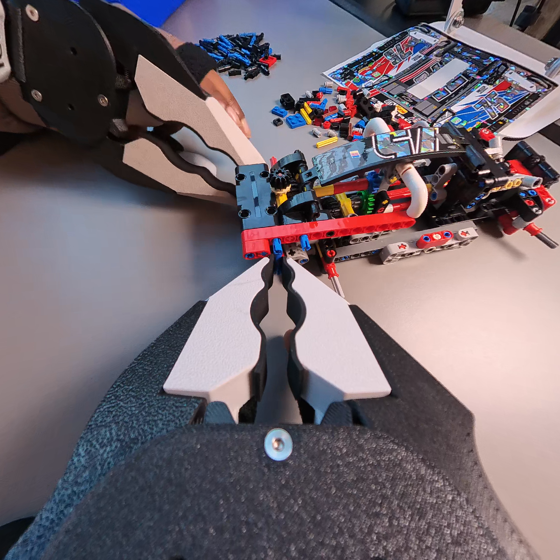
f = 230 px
Please tell me the depth of the small blue plastic pin located at <276, 246> as seen from the camera. Report lengths in cm. Tell me briefly.
Answer: Approximately 13.7 centimetres.
How far does the grey worktop located at <91, 272> lie from the point of view of this shot, in cm? Tell me briefly.
Answer: Approximately 17.8 centimetres.
I need to know if the half-built red-and-black brick car located at <348, 206> is closer than 6 centimetres to the camera.
Answer: No.
Calculate the distance from the half-built red-and-black brick car located at <348, 206> to the small blue plastic pin located at <276, 246>. Report lengths in cm. Tell me briefly.
Answer: 5.3 centimetres
I want to know how far the spot at <152, 225> is from the camera. Report lengths in cm. Tell me briefly.
Answer: Roughly 19.6 centimetres.
Check the photo: how much farther is the spot at <201, 198> than the spot at <155, 425>, in cm? Tell me briefly.
Answer: Roughly 13.2 centimetres.
How much distance separates the camera from the spot at <397, 283>, in cm? Tell me briefly.
Answer: Roughly 17.4 centimetres.
Tell me if the spot at <54, 64> is nearer to the camera than 30 centimetres.
Answer: Yes.
